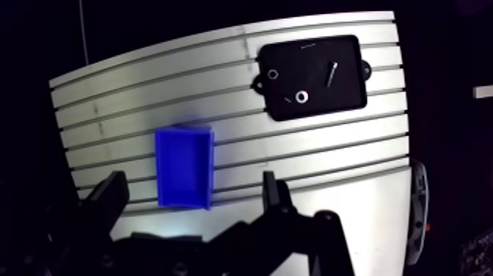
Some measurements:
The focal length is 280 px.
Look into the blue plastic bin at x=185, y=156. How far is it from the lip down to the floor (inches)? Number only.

2.9

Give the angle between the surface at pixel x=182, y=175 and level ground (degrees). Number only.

3

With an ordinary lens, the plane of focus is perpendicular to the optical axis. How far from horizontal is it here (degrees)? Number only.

11

